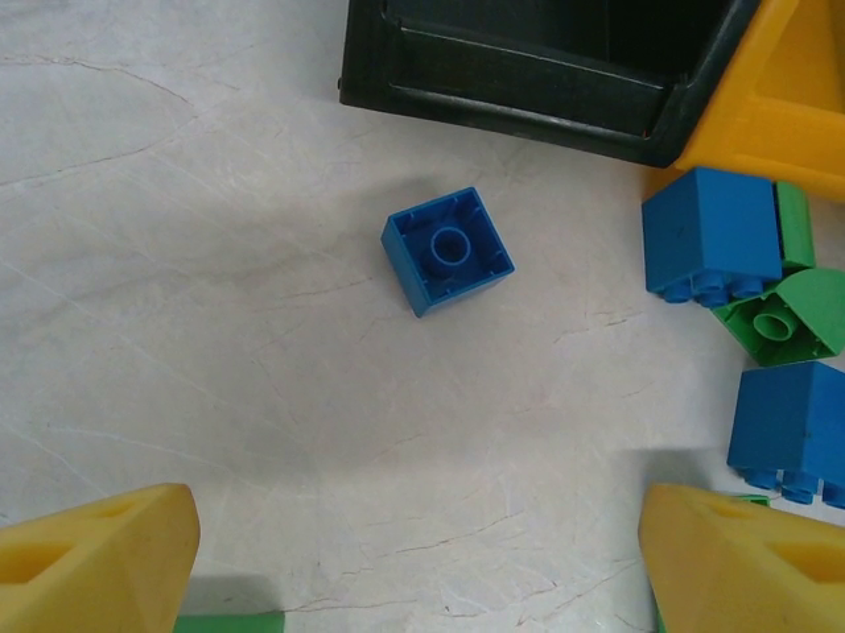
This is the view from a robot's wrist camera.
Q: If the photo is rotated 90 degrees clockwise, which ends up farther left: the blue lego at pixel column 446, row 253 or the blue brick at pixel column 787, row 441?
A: the blue brick
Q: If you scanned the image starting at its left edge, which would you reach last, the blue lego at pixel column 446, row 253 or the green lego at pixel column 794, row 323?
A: the green lego
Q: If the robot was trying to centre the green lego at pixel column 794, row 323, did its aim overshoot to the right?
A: no
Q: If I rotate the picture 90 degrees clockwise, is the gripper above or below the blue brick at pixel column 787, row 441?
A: above
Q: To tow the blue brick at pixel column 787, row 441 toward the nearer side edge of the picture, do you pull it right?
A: yes
